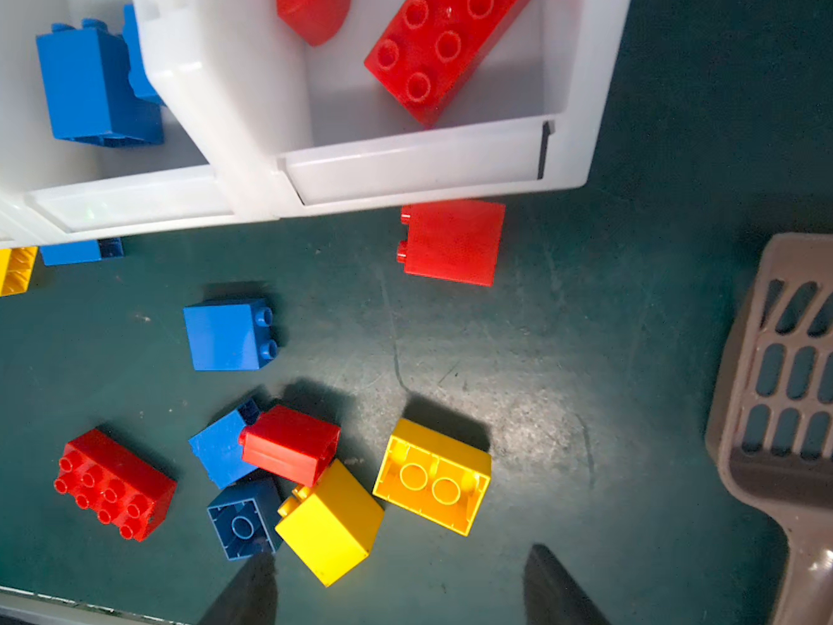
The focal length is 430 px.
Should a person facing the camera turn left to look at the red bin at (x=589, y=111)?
yes
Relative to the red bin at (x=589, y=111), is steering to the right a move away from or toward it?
toward
